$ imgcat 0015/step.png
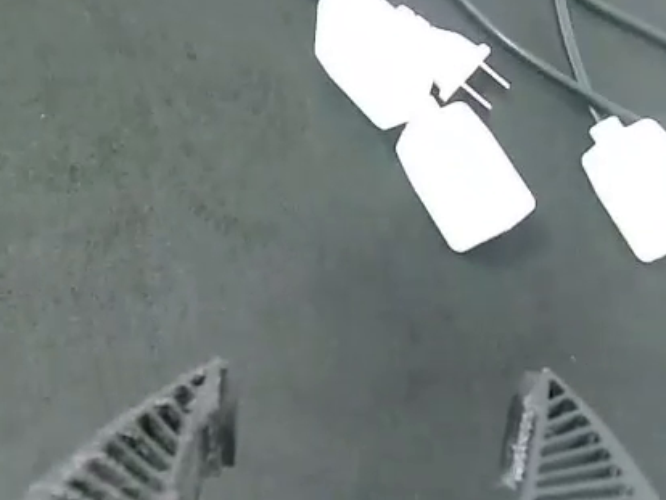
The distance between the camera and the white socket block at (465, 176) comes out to 274 mm.
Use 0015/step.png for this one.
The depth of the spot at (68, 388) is 231 mm.
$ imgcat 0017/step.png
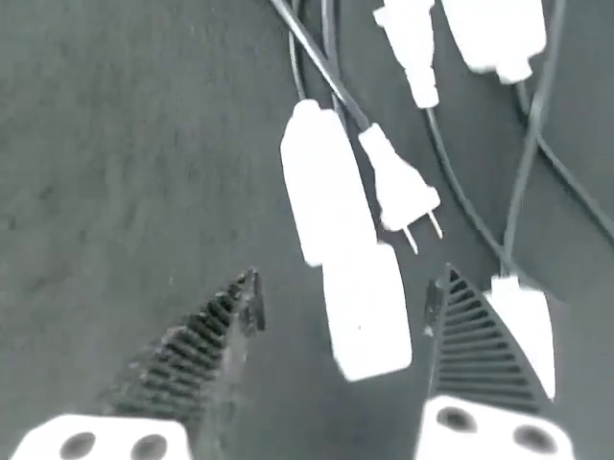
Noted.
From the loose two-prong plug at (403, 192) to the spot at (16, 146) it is 149 mm.
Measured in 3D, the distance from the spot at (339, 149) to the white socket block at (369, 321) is 76 mm.
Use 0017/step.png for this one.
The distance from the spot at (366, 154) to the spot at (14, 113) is 133 mm.
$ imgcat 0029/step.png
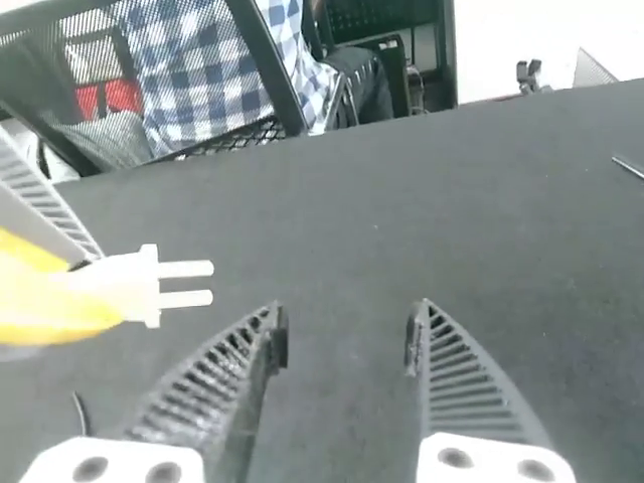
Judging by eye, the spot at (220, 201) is 394 mm from the camera.
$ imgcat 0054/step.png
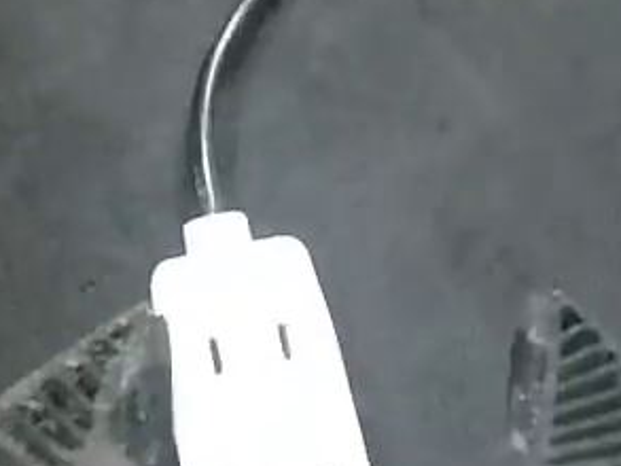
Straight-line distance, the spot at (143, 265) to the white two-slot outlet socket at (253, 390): 38 mm.
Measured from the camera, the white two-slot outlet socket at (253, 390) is 159 mm away.
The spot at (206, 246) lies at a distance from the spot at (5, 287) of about 40 mm.
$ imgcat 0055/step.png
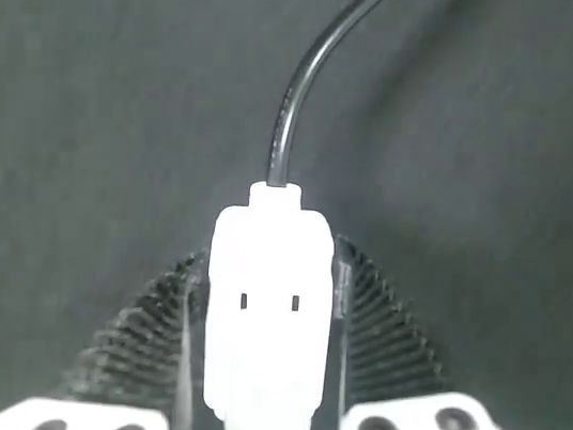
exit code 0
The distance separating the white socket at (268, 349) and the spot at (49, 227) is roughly 95 mm.
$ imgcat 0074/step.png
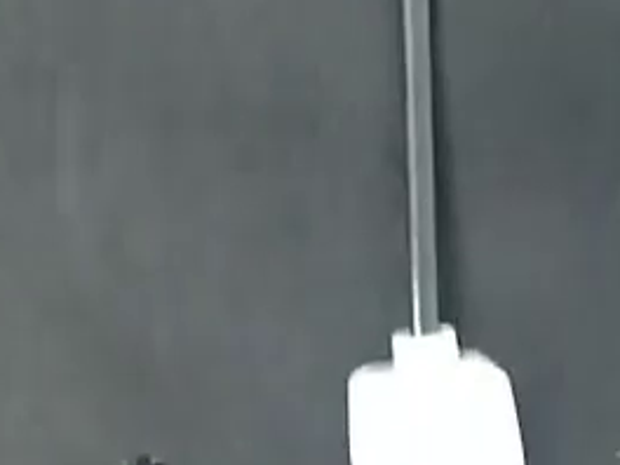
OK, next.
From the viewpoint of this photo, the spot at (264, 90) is 197 mm away.
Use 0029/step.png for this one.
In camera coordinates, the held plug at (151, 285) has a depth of 142 mm.
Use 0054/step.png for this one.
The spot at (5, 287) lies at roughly 175 mm from the camera.
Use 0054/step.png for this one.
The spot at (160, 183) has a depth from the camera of 188 mm.
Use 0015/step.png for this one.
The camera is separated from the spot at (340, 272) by 262 mm.
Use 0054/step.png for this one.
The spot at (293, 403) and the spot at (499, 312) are 59 mm apart.
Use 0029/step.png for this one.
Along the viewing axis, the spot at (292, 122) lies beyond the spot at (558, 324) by 319 mm.
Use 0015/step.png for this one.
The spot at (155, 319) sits 243 mm from the camera.
